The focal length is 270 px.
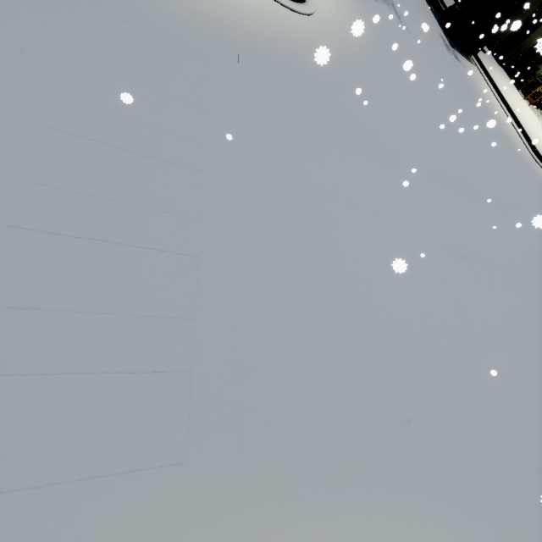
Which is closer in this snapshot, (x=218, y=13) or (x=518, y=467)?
(x=518, y=467)

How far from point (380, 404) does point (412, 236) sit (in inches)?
149

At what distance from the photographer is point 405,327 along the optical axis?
477cm

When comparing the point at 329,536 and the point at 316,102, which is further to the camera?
the point at 316,102

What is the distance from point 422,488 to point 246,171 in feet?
17.3

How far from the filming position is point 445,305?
560 centimetres

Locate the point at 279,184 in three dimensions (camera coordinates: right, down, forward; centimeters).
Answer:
(14, -152, 476)

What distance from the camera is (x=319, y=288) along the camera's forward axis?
13.9ft

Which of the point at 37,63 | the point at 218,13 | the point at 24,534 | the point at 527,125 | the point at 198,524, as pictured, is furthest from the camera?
the point at 527,125

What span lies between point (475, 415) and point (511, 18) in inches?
914

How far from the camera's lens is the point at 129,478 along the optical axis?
237 centimetres

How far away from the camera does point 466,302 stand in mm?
5996

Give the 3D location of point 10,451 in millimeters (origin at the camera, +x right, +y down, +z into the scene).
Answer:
(-2038, 1415, 2121)

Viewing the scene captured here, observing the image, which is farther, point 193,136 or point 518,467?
point 518,467

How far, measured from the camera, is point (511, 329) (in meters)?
6.43

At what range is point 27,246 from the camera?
106 inches

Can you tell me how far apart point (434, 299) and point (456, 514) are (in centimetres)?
339

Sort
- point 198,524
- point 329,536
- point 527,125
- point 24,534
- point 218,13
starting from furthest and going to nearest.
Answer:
point 527,125 → point 218,13 → point 329,536 → point 198,524 → point 24,534

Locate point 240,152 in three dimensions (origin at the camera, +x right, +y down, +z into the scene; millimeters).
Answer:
(-528, -2016, 4625)

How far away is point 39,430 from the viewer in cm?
224

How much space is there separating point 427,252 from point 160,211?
18.3 feet

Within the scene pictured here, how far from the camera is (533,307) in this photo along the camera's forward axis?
746cm

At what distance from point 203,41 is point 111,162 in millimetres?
3785
